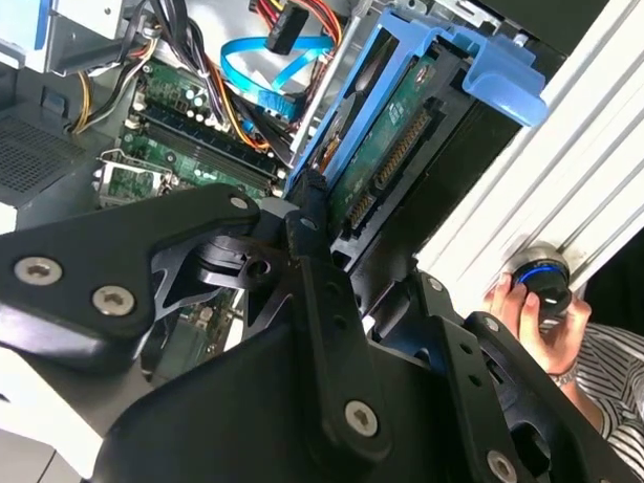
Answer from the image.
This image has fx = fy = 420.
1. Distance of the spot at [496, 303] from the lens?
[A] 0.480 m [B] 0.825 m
[A]
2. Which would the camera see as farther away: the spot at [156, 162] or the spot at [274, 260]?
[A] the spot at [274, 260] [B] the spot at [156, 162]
[B]
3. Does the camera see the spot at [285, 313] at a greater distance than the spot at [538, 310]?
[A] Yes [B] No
[B]
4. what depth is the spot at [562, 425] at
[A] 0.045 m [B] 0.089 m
[B]
